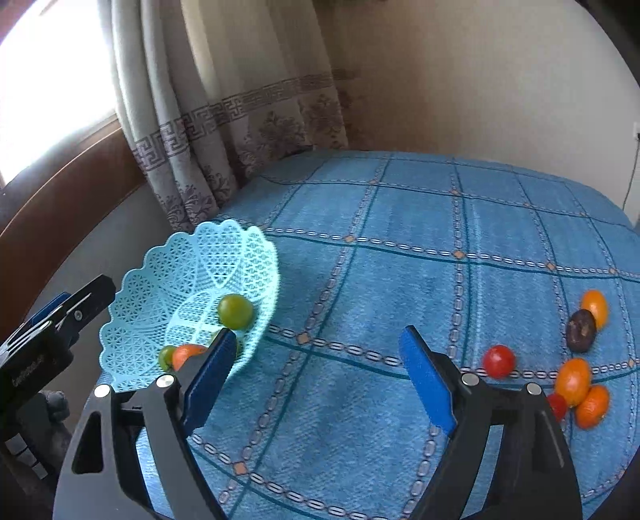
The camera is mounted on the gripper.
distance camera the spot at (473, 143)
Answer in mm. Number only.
815
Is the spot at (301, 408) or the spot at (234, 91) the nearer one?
spot at (301, 408)
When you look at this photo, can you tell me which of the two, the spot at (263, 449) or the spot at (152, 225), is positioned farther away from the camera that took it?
spot at (152, 225)
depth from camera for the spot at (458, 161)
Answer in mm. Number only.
386
